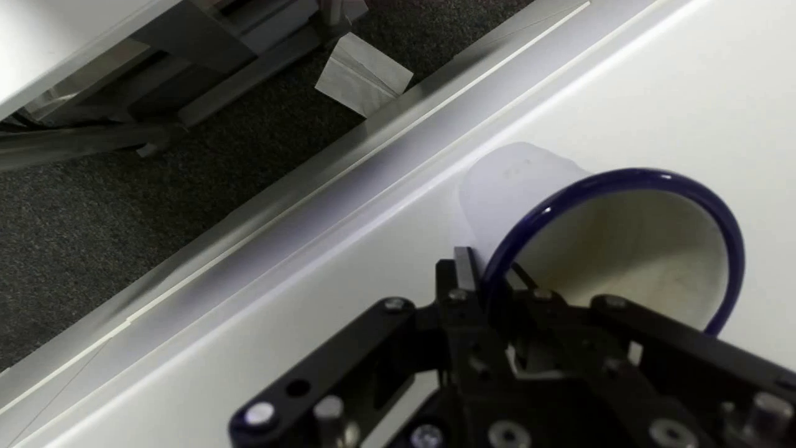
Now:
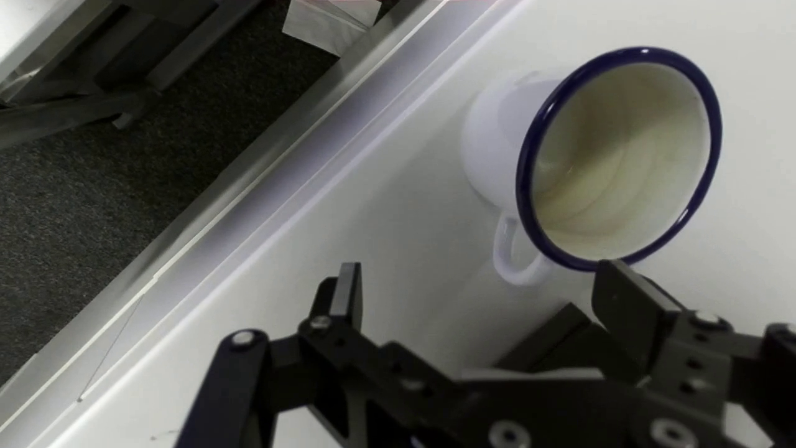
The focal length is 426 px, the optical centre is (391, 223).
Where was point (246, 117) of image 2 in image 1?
[266, 162]
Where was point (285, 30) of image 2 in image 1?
[317, 86]
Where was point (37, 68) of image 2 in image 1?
[73, 93]
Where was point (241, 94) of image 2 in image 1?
[265, 140]
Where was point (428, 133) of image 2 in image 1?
[409, 237]
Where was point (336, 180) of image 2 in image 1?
[304, 273]
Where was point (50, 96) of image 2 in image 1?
[82, 120]
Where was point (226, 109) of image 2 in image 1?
[249, 152]
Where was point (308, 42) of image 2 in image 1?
[337, 101]
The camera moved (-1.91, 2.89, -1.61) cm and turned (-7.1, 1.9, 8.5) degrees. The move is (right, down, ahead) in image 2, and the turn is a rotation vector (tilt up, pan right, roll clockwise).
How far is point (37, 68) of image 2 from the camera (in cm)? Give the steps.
Same point in image 1: (73, 93)
Lens distortion: small
With the camera's turn undone = (73, 93) rotated by (7.1, -1.9, -8.5) degrees = (16, 83)
Disparity in x = 16 - 37 = -21 px
Pixels from centre = 16 - 391 = -375 px
Depth = (focal length * move right - pixels from centre * move ahead) / disparity = (426 * (-1.91) - (-375) * (-1.61)) / (-21) = (-813.66 - 603.75) / (-21) = -1417.41 / (-21) = 67.5 cm
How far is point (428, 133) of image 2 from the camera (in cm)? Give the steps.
Same point in image 1: (409, 237)
Lens distortion: small
With the camera's turn undone = (409, 237) rotated by (7.1, -1.9, -8.5) degrees = (393, 183)
Disparity in y = 183 - 133 = 50 px
Pixels from centre = 183 - 223 = -40 px
Depth = (focal length * move down - pixels from centre * move ahead) / disparity = (426 * 2.89 - (-40) * (-1.61)) / 50 = (1231.14 - 64.4) / 50 = 1166.74 / 50 = 23.3 cm
